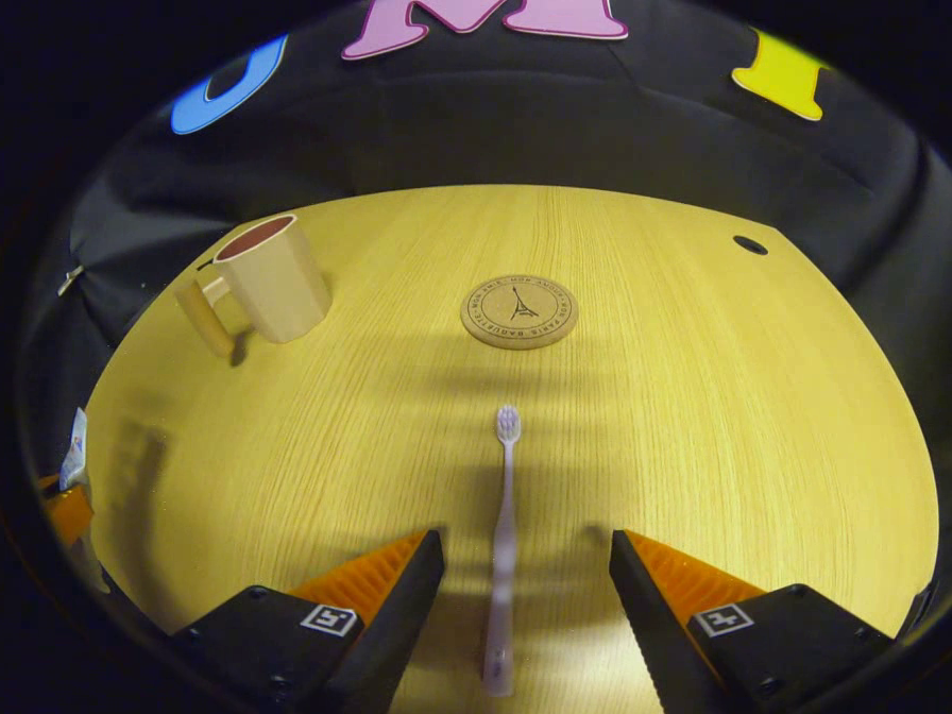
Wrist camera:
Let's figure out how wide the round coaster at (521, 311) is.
Looks like 9.3 cm.
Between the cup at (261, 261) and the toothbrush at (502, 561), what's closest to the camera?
The toothbrush is closer.
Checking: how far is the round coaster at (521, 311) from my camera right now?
I'd say 26.6 cm.
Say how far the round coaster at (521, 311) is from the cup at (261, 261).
Around 21.5 cm.
